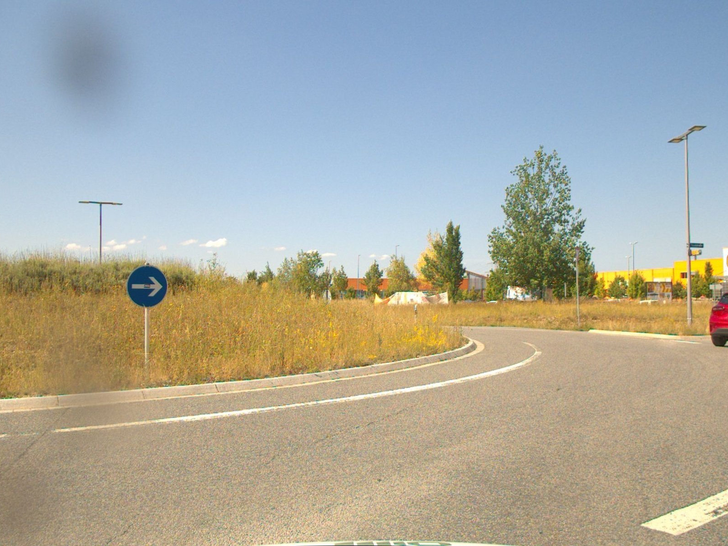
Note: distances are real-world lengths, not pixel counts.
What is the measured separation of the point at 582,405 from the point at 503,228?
43.6m

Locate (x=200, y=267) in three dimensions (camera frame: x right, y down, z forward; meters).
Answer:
(-4.32, -0.13, 19.40)

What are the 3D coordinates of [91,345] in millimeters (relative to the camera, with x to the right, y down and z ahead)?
(-4431, 1117, 11887)

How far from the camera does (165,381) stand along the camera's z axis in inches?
392

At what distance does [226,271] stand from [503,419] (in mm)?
13544

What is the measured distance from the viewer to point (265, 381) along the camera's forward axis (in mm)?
10282

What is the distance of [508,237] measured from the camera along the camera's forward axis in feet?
171

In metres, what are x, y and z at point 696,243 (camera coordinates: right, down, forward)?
(12.15, -1.04, 27.04)

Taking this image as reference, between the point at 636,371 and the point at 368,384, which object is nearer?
the point at 368,384

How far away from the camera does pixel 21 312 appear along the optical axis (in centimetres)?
1353

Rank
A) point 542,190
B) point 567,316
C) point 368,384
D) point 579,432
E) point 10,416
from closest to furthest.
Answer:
1. point 579,432
2. point 10,416
3. point 368,384
4. point 567,316
5. point 542,190

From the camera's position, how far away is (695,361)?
14.1 m

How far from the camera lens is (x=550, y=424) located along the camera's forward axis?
7621 millimetres

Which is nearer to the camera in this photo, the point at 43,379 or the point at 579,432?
the point at 579,432

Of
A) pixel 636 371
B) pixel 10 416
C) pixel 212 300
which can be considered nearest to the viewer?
pixel 10 416

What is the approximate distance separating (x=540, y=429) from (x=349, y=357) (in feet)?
17.4

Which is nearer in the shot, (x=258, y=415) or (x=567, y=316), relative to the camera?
(x=258, y=415)

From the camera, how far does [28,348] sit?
456 inches

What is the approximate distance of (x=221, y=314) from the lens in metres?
14.1

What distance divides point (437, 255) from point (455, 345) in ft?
162

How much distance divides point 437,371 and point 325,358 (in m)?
1.89

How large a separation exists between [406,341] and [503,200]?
3807 cm

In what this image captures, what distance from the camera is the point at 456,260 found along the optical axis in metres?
57.8
